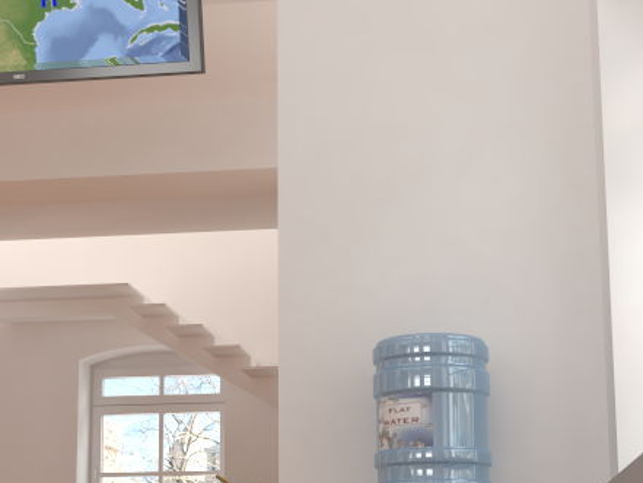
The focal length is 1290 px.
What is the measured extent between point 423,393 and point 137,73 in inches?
65.3

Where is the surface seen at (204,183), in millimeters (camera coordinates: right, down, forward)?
(-676, -334, 7561)

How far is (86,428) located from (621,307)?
26.4 ft

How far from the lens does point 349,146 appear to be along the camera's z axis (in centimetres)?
467

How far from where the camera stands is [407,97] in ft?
15.4

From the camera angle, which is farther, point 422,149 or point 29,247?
point 29,247

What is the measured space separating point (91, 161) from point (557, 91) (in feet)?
11.7

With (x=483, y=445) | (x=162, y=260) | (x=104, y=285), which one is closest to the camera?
(x=483, y=445)

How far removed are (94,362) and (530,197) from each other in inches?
301

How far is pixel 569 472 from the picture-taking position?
4275 millimetres

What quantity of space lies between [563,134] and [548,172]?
15 centimetres

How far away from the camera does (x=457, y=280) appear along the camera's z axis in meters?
4.49

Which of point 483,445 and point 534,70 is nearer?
point 483,445

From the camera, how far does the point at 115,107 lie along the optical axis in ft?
24.6

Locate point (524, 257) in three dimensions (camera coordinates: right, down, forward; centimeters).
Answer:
(70, 6, 448)

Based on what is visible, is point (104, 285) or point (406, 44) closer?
point (406, 44)

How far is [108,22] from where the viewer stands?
479 centimetres

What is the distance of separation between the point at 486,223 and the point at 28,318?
23.1 feet

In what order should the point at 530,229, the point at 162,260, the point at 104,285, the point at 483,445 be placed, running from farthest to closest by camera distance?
the point at 162,260, the point at 104,285, the point at 530,229, the point at 483,445

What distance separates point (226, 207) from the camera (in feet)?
31.2

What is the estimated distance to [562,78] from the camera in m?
4.62

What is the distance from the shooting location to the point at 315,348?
4497 millimetres

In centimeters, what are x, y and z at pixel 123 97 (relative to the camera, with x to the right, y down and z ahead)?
(-111, -80, 734)
